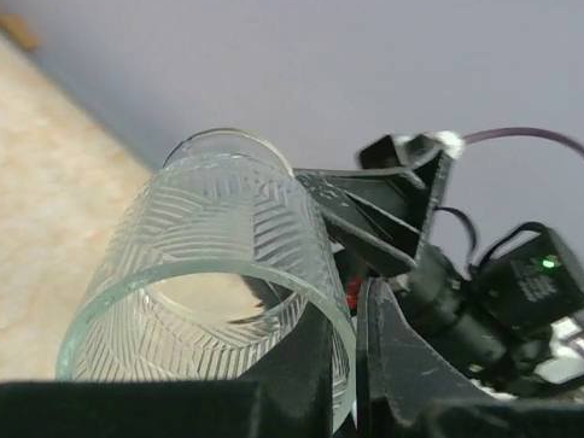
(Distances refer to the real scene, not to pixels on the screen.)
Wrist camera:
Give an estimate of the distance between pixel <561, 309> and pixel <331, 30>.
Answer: 0.483 m.
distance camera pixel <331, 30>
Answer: 0.671 m.
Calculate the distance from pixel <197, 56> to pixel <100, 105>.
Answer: 0.197 m.
